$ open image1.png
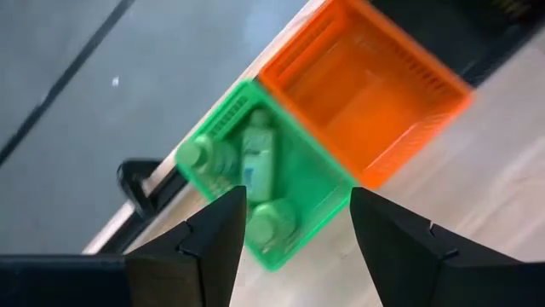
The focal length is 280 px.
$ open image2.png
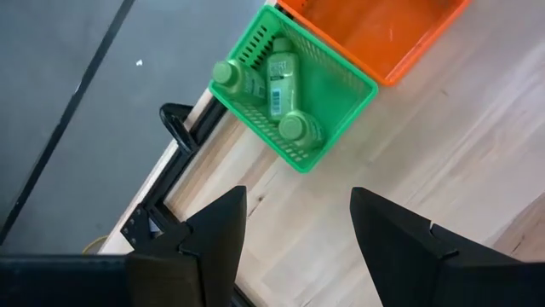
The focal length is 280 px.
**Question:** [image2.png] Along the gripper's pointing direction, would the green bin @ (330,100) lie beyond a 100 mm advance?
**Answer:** yes

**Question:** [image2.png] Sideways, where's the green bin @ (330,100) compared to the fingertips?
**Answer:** Centering the tool tip on the green bin @ (330,100) calls for a sideways translation of 55 mm to the right.

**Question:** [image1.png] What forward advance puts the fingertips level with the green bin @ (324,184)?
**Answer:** In the gripper's forward direction, the gap from the tips to the green bin @ (324,184) measures 171 mm.

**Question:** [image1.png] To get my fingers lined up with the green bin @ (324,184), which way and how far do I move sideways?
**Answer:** The lateral move that lines the hand up with the green bin @ (324,184) is 42 mm to the right.

